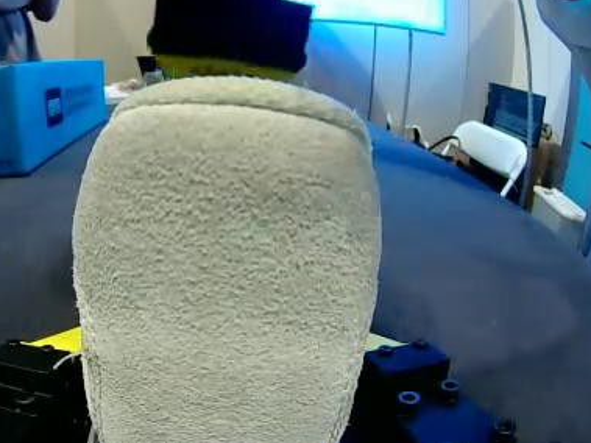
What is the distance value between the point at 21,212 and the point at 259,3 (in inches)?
10.73

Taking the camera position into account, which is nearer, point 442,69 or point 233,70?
point 233,70

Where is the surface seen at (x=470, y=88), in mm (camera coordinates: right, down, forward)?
(1422, -972, 2171)

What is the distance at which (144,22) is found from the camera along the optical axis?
75.34 inches

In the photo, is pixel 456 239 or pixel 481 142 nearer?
pixel 456 239

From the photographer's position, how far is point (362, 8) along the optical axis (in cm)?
157.5

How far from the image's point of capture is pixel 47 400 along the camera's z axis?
4.9cm

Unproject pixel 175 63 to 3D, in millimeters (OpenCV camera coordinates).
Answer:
(-52, -72, 130)

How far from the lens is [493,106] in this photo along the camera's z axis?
2204 mm

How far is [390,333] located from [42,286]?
0.680 feet

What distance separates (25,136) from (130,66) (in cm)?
224.2

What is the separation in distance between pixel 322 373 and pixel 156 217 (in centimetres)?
4.2

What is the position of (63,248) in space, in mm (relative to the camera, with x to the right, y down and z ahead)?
(-164, 23, 193)

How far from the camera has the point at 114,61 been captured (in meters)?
2.016

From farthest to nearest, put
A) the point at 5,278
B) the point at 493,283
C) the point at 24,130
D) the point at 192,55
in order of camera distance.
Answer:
the point at 24,130 > the point at 493,283 > the point at 5,278 > the point at 192,55

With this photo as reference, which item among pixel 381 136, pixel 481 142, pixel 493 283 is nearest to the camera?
pixel 493 283

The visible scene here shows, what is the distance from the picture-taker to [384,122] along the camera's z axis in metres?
2.202

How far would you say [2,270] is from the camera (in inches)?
6.07

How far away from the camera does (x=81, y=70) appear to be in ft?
1.447

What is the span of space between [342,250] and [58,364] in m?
0.069

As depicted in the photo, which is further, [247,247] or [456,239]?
[456,239]

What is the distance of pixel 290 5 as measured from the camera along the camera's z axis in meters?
0.131

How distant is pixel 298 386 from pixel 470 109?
2.747 metres
